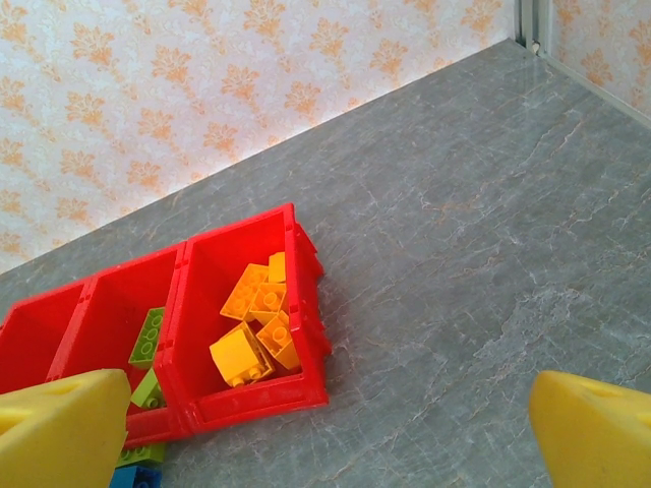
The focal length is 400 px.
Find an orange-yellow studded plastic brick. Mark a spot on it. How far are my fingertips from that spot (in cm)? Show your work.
Where the fingertips would meet: at (331, 390), depth ≈ 9.3 cm
Orange-yellow studded plastic brick: at (242, 363), depth ≈ 33.0 cm
Forward = object depth - fingertip depth = 33.0 - 9.3 = 23.7 cm
Right of the fingertips ≈ -7.3 cm
Down from the fingertips ≈ 6.7 cm
Total distance = √(forward² + right² + down²) = √(23.7² + (-7.3)² + 6.7²) = 25.7 cm
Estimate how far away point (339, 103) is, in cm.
62.2
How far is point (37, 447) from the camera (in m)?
0.065
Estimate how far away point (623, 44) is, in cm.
45.1
